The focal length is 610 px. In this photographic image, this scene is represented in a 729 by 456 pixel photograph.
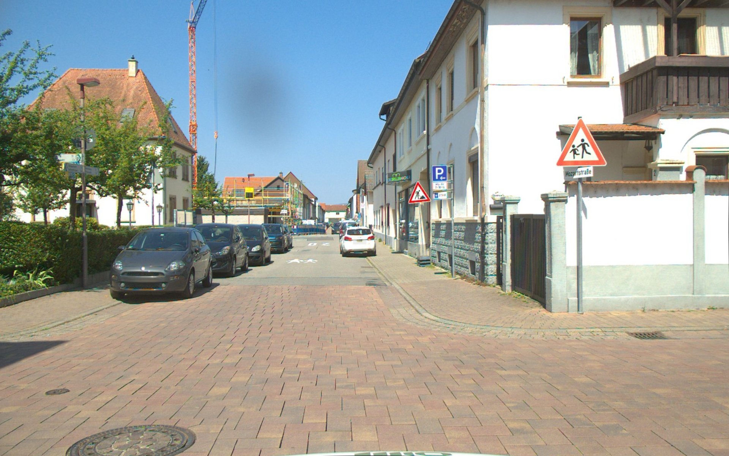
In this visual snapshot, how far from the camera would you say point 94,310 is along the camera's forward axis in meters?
11.5

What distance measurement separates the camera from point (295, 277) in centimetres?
1898

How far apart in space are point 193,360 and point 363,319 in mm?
3799

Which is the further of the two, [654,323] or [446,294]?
[446,294]

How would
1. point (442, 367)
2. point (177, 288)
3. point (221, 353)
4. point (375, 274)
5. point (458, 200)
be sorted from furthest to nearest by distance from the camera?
point (375, 274) > point (458, 200) > point (177, 288) > point (221, 353) > point (442, 367)

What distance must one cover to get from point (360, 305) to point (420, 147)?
14.6 m

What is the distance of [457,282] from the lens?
15822 mm

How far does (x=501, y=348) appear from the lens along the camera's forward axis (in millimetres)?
7522

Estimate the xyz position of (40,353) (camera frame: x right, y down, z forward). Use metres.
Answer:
(-4.15, 1.55, 7.72)

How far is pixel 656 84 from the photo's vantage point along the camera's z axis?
1306cm

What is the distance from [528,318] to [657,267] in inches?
96.0

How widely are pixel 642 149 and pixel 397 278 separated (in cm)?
752

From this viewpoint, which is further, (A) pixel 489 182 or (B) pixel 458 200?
(B) pixel 458 200

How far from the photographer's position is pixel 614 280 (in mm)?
10084

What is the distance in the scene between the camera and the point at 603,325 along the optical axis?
29.6ft

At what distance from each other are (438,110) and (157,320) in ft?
45.1

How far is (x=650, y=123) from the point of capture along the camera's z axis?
43.6 ft

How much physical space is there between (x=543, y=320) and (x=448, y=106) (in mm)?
11235

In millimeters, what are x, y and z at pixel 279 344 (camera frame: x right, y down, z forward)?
(-1154, 1457, 7779)

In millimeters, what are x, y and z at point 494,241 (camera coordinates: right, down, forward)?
(2871, 376, 14217)

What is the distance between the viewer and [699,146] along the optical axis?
13.0m

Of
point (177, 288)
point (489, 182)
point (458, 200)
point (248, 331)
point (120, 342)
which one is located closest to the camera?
point (120, 342)

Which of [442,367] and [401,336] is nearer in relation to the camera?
[442,367]
